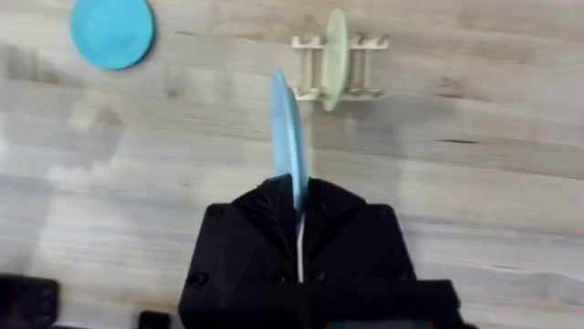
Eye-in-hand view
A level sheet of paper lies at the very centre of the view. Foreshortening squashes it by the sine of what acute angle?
83°.

